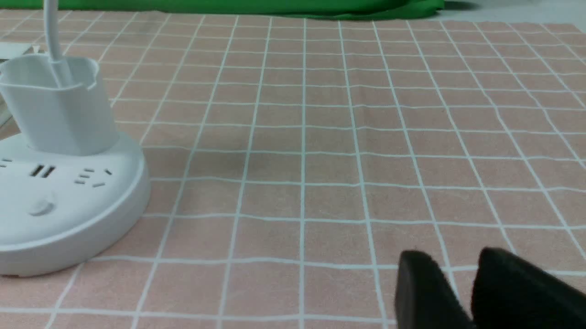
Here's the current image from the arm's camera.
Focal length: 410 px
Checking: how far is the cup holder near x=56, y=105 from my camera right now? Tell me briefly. The cup holder near x=56, y=105 sits 28.1 cm from the camera.
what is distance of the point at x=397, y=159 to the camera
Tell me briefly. In this image, the depth of the point at x=397, y=159 is roughly 36.8 cm.
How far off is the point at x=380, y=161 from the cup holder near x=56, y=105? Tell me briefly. Between the cup holder near x=56, y=105 and the point at x=380, y=161, the distance is 25.1 cm.
